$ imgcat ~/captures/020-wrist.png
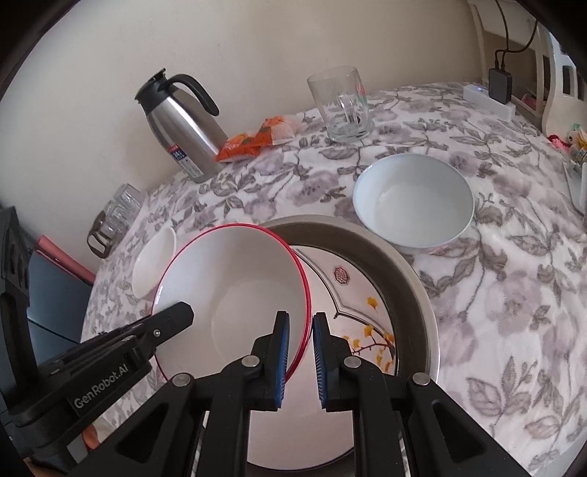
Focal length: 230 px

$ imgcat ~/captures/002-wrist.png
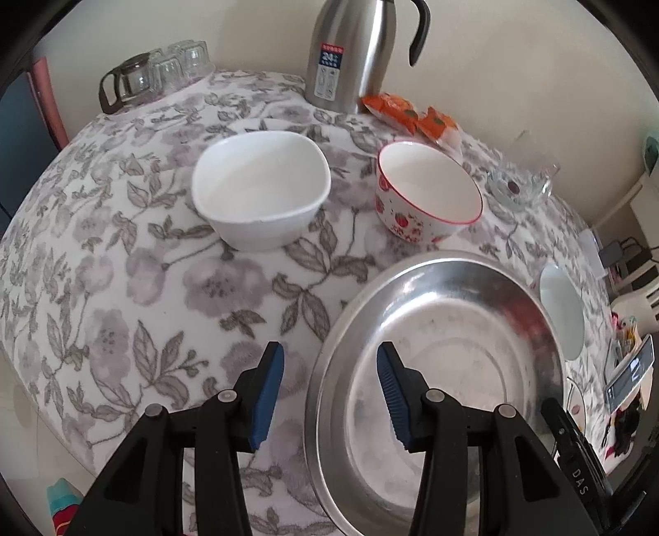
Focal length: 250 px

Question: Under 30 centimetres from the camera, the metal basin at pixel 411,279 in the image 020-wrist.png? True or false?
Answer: True

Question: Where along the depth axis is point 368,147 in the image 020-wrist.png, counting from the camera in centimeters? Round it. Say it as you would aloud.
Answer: Twenty-eight centimetres

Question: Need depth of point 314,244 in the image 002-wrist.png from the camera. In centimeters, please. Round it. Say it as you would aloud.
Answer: Twenty-three centimetres

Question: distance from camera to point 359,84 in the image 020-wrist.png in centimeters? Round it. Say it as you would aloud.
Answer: Twenty-five centimetres

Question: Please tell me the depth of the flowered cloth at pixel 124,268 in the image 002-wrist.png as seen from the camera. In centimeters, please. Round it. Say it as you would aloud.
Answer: Nineteen centimetres

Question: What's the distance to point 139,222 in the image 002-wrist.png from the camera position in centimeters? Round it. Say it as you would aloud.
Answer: Twenty-one centimetres

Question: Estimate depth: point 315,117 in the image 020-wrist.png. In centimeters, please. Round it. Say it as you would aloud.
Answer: Forty-one centimetres

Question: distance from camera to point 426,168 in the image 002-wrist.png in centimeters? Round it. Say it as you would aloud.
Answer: Twenty-five centimetres

